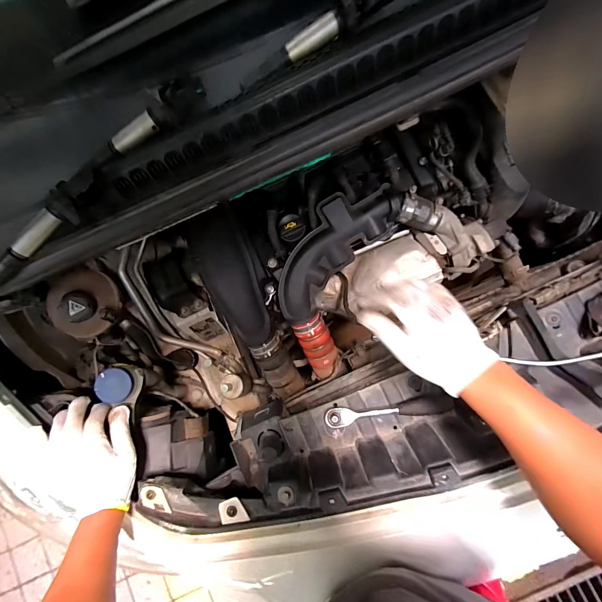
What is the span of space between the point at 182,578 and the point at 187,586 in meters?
0.040

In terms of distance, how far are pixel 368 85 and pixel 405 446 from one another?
1.618 ft

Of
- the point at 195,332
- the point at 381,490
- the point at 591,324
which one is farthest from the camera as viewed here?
the point at 195,332

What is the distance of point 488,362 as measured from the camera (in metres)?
0.349

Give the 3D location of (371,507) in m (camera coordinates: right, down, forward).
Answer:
(0.098, 0.287, 0.432)

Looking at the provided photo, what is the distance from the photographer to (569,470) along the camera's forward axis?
285 mm

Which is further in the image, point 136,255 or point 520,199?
point 136,255

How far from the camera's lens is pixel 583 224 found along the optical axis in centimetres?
65.9

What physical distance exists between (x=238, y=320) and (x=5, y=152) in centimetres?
38.3

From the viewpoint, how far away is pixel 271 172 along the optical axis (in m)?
0.379

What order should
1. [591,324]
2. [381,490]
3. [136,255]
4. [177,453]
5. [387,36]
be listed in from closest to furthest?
[387,36]
[381,490]
[591,324]
[177,453]
[136,255]

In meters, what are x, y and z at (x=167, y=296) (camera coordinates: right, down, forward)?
(-0.290, -0.009, 0.676)

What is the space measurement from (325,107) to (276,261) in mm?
288

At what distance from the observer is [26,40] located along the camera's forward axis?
13.77 inches

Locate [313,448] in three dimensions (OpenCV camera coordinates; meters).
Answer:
(0.020, 0.240, 0.507)

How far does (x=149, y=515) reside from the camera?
1.569 feet

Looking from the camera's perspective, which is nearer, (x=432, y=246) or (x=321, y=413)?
(x=321, y=413)

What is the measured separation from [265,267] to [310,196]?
0.157 m

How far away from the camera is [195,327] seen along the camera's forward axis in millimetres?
757

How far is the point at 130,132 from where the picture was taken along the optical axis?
38.1cm

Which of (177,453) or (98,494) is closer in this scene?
(98,494)

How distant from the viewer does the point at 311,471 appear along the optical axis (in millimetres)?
482

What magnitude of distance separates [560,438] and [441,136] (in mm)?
500
